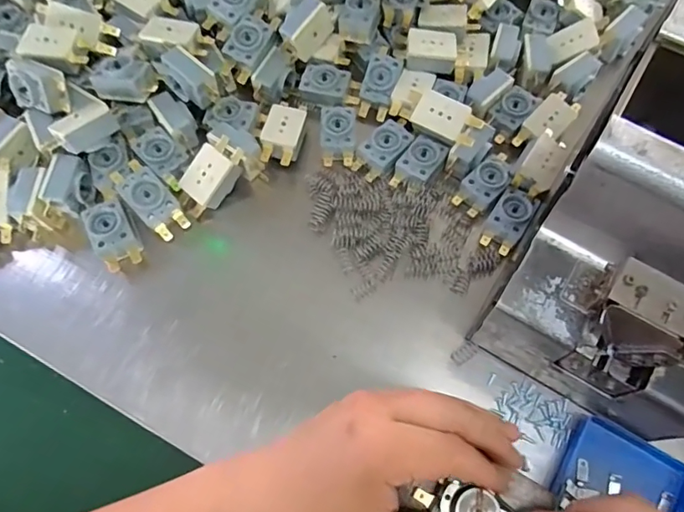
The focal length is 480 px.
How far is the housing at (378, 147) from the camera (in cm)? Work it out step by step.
Edge pixels: (404, 127), (364, 178)
Physical size ≈ 4.8 cm
Size in the image = √((404 − 364)² + (178 − 127)²) = 65 px
Depth = focal length × physical size ÷ size in the image = 480 × 4.8 ÷ 65 = 35.4 cm
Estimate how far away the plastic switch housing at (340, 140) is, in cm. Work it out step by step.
Edge pixels: (329, 106), (329, 166)
Physical size ≈ 4.6 cm
Size in the image = 166 − 106 = 60 px
Depth = focal length × physical size ÷ size in the image = 480 × 4.6 ÷ 60 = 36.8 cm
